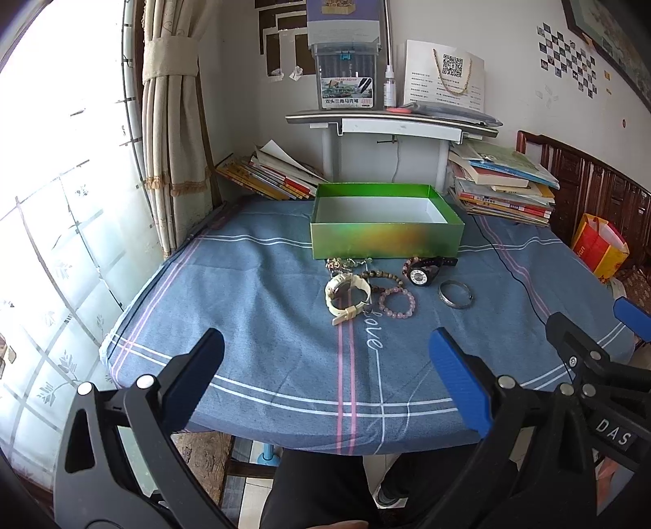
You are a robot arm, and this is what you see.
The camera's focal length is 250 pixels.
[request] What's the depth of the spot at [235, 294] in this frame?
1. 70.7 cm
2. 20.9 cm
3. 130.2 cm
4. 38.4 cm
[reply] 4
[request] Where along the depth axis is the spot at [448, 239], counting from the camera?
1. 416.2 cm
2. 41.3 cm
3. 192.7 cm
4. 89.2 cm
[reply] 2
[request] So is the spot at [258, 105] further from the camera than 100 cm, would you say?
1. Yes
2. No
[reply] 2
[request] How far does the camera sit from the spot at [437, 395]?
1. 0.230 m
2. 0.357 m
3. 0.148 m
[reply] 1
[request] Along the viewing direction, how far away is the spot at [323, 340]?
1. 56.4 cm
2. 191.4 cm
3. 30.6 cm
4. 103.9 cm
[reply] 3
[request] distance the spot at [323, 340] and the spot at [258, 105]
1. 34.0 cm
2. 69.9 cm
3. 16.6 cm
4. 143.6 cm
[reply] 2
